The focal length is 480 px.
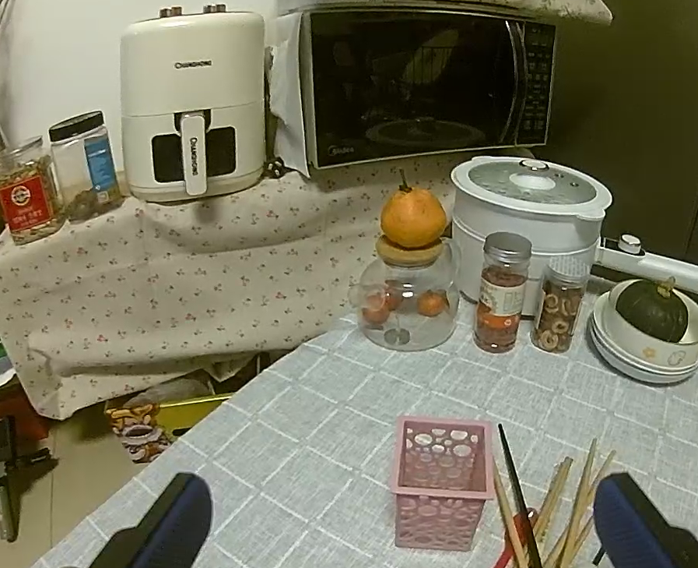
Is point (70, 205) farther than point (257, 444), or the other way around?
point (70, 205)

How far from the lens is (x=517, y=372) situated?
0.563 metres

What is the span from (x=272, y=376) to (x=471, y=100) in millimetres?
534

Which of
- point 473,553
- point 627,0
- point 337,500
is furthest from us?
point 627,0

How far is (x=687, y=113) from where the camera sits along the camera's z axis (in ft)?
2.205

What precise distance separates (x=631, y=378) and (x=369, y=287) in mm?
367

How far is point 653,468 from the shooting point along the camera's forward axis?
412 millimetres

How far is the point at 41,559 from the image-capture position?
0.354 meters

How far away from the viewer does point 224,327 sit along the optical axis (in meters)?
0.779

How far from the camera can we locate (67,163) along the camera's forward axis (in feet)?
2.082

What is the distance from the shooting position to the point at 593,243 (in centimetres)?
60.4

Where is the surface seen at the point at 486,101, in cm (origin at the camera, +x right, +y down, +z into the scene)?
(22.3, -31.4, 74.6)

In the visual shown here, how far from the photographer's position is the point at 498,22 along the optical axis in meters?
0.678

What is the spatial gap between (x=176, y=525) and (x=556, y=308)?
0.566m

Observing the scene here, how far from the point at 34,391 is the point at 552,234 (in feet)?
2.743

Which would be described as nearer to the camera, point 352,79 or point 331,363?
point 331,363

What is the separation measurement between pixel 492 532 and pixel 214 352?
20.97 inches

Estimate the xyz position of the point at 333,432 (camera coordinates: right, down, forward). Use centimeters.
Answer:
(-1.9, 15.9, 50.1)

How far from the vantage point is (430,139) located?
749mm

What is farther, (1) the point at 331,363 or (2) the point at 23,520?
(2) the point at 23,520

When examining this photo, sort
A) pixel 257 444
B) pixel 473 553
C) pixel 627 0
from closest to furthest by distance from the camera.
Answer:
pixel 473 553 < pixel 257 444 < pixel 627 0

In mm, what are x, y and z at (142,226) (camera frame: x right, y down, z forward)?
(-319, -96, 691)

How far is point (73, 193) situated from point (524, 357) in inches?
28.21
